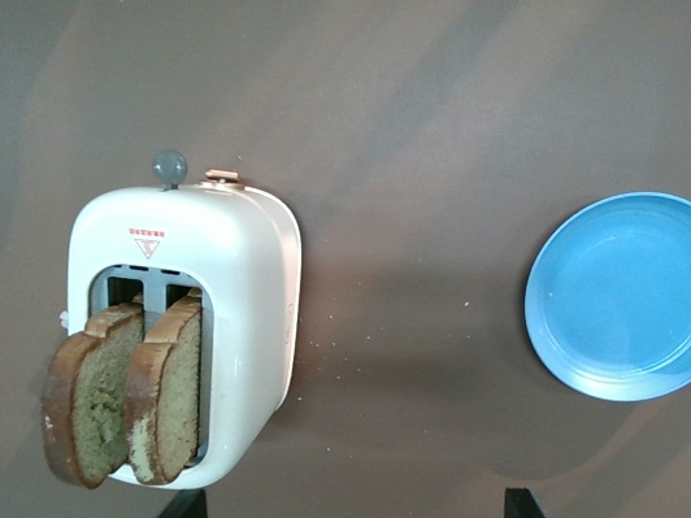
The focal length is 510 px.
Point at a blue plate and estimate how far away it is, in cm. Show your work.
Position in the image: (635, 296)
Edges: (590, 207), (680, 387)
Apparent size = √((680 - 590)² + (387 - 207)²) = 201 px
Physical size ≈ 19.8 cm
Depth = focal length × physical size / apparent size = 510 × 19.8 / 201 = 50.2 cm
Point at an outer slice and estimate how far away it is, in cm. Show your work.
Position in the image: (83, 399)
Edges: (77, 483), (99, 313)
Apparent size = √((99 - 77)² + (483 - 313)²) = 171 px
Physical size ≈ 10.5 cm
Depth = focal length × physical size / apparent size = 510 × 10.5 / 171 = 31.3 cm
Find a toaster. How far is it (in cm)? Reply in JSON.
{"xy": [220, 236], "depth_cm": 33.4}
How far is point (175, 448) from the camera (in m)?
0.327
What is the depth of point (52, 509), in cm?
58.2
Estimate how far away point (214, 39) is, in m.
0.453
